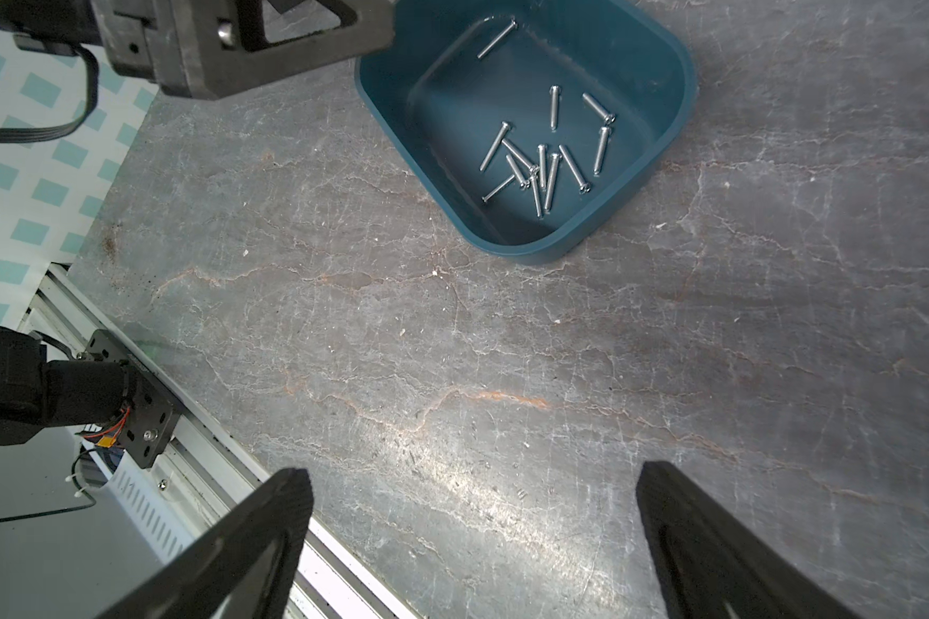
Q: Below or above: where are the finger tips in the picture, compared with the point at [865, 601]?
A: above
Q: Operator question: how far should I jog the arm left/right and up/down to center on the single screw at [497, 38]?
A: right by 18 millimetres and up by 138 millimetres
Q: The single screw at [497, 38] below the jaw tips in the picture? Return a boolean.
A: false
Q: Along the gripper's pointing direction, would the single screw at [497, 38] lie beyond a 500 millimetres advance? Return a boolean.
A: false
